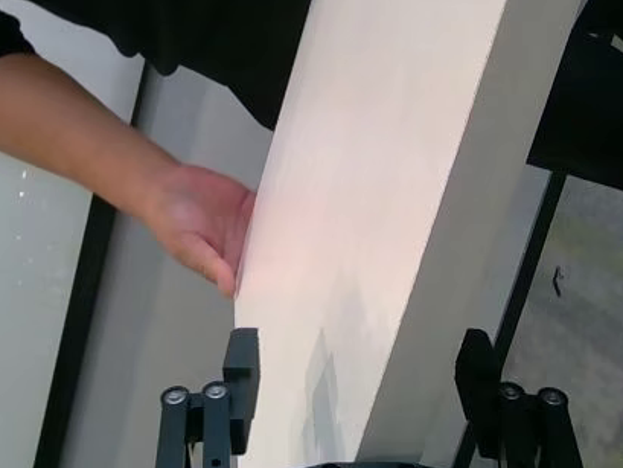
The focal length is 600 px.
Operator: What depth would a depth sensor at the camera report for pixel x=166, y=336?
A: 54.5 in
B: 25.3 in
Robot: A: 54.5 in
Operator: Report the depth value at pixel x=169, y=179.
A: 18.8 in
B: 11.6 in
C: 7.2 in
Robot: A: 18.8 in
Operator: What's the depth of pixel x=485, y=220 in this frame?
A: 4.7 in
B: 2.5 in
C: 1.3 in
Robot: A: 4.7 in
